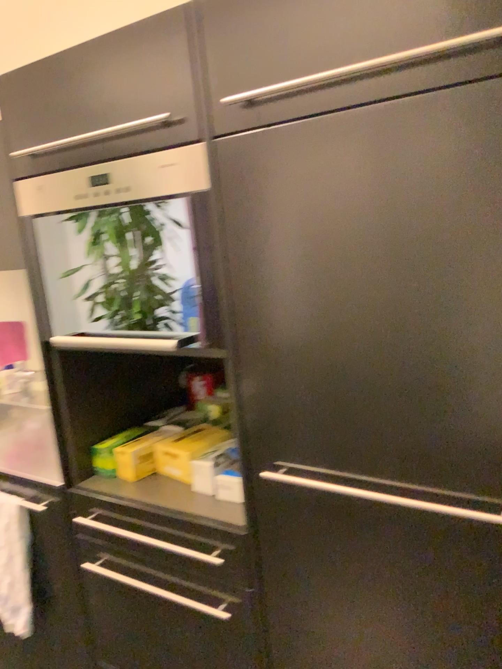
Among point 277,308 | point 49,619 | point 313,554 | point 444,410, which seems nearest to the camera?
point 444,410

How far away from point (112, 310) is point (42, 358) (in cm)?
119

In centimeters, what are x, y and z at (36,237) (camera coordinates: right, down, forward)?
(-52, -22, 134)

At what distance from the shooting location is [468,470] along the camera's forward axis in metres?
0.85

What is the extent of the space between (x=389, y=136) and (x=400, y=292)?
23 centimetres

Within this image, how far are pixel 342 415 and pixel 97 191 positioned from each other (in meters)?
0.70

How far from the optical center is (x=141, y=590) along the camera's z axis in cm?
137

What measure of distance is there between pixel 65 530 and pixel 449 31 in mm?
1472

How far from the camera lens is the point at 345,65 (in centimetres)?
82

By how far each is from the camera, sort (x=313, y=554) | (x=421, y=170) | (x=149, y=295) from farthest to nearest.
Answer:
(x=149, y=295) > (x=313, y=554) > (x=421, y=170)

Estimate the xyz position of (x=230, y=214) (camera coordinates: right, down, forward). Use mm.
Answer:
(-35, -199, 980)

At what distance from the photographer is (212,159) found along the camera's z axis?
3.23 ft

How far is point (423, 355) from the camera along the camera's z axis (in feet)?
2.77

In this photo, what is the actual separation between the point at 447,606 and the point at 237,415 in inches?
18.8

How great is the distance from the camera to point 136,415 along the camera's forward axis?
1577 millimetres

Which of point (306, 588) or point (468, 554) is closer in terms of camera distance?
point (468, 554)

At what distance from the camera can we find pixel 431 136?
779 mm

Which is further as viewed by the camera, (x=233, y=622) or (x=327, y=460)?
(x=233, y=622)

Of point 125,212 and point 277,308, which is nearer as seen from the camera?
point 277,308

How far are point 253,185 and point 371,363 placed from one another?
36 cm

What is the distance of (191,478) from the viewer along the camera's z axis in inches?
53.3

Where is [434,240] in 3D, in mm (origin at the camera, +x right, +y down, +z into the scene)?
(266, -126, 803)

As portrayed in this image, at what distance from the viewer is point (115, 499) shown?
4.51 feet
